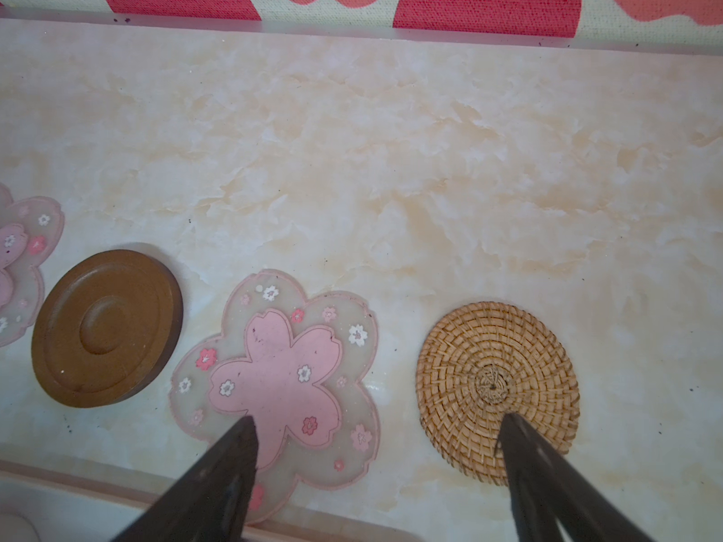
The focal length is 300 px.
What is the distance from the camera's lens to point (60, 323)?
0.812ft

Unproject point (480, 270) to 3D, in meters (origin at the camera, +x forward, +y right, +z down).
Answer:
(0.227, 0.091, -0.001)

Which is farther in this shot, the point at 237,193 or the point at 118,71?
the point at 118,71

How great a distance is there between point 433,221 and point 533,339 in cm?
10.8

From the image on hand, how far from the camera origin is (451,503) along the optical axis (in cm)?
19.5

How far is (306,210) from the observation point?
25.6 cm

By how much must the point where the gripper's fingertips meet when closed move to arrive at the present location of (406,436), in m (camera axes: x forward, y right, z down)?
(0.111, 0.026, 0.057)

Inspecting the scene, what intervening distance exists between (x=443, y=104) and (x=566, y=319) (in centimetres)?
19.6

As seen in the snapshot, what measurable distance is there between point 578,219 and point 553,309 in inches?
2.81

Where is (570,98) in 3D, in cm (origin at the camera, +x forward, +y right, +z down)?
(25.2, 18.4, -14.3)

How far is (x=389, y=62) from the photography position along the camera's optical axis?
0.929 ft

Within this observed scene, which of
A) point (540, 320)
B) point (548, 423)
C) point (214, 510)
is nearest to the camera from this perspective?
point (214, 510)

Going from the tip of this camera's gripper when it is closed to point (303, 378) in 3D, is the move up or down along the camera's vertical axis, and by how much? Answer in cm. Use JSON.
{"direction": "down", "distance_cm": 2.5}

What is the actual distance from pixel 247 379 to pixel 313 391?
50 mm

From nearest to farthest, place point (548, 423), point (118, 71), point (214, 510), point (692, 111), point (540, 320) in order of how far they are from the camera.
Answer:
1. point (214, 510)
2. point (548, 423)
3. point (540, 320)
4. point (692, 111)
5. point (118, 71)

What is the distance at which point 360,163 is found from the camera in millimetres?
260

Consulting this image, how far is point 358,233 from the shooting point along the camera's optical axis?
0.245 metres

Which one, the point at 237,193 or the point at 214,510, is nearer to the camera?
the point at 214,510

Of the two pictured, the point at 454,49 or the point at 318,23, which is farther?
the point at 318,23

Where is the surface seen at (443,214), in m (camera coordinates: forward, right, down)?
(0.241, 0.067, -0.043)

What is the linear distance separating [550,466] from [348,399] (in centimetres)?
16.1

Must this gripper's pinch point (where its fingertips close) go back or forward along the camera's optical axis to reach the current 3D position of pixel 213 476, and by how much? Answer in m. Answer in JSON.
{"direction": "back", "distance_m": 0.022}

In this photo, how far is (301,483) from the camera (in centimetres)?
20.8

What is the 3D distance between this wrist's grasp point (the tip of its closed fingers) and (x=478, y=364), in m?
0.135

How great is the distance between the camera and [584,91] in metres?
0.252

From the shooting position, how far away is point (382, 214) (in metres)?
0.247

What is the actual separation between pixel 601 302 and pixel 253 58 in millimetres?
369
